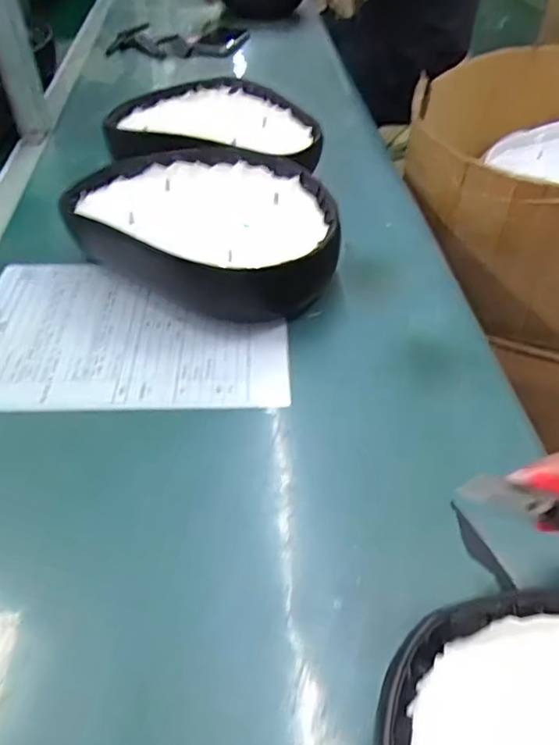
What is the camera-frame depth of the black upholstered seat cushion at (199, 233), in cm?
59.7
